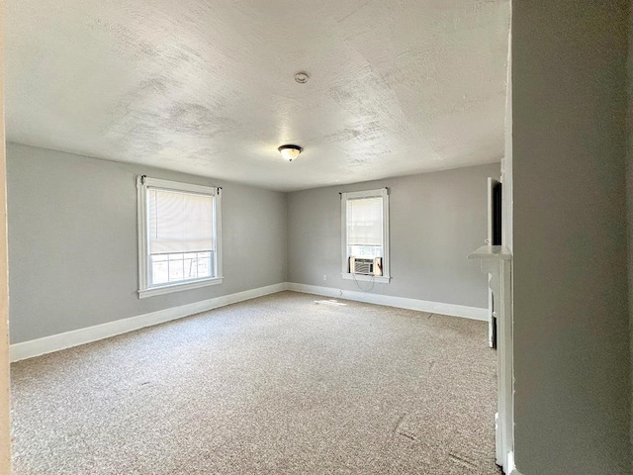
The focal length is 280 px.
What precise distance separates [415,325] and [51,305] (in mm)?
4675

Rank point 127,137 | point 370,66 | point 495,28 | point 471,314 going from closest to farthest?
1. point 495,28
2. point 370,66
3. point 127,137
4. point 471,314

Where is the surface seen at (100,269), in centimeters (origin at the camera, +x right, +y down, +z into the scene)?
(-286, 43, 374)

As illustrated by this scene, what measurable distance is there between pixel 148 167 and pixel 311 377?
375 centimetres

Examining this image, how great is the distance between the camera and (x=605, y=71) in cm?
103

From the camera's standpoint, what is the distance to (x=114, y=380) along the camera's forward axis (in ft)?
8.66

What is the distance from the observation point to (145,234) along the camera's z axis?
4176 mm

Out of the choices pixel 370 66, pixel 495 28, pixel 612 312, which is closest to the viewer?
pixel 612 312

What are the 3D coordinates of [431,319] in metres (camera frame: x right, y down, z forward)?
(1.80, 1.28, 4.42)

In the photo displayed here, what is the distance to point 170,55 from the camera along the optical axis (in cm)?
165

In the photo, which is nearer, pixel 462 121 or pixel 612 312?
pixel 612 312

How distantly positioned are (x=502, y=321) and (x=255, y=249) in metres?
5.12

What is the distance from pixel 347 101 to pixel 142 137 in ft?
7.25

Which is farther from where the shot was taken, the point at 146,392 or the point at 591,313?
the point at 146,392

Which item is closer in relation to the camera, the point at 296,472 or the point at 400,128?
the point at 296,472

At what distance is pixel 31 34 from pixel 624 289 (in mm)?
2906

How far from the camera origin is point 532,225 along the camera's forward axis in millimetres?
1131

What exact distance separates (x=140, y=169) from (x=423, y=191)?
4.48m

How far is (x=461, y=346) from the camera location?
131 inches

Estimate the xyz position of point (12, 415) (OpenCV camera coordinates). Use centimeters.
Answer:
(-232, 135, 215)

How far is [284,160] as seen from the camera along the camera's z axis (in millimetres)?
3873

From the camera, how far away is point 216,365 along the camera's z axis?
2.91 metres

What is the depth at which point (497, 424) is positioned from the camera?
174cm
